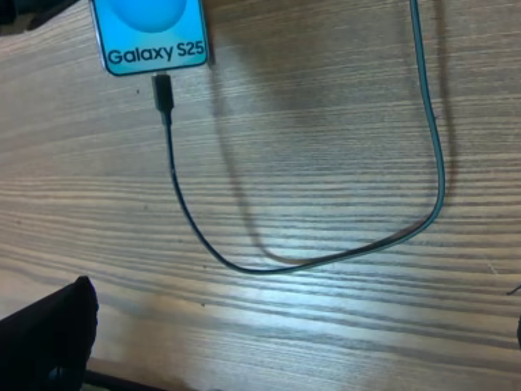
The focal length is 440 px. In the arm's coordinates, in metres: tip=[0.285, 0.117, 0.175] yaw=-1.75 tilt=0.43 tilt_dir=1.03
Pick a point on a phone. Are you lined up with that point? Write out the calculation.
Phone: pixel (145, 4)
Going straight down, the gripper lands at: (436, 126)
Gap right in the image ≈ -0.180 m
Gap up in the image ≈ 0.068 m
Image right, in the arm's axes = (cos(yaw), sin(yaw)) = (cos(-1.75), sin(-1.75)) = (-0.178, -0.984)
Image up, in the arm's axes = (-sin(yaw), cos(yaw)) = (0.984, -0.178)
Move = gap right × image right + gap up × image up = -0.180 × (-0.178, -0.984) + 0.068 × (0.984, -0.178) = (0.099, 0.165) m
New position = tip + move = (0.285, 0.117) + (0.099, 0.165) = (0.384, 0.282) m
Distance to move = √(0.099² + 0.165²) = 0.192 m
Lined up (within 0.02 m)? 0.192 ≥ 0.02, so no
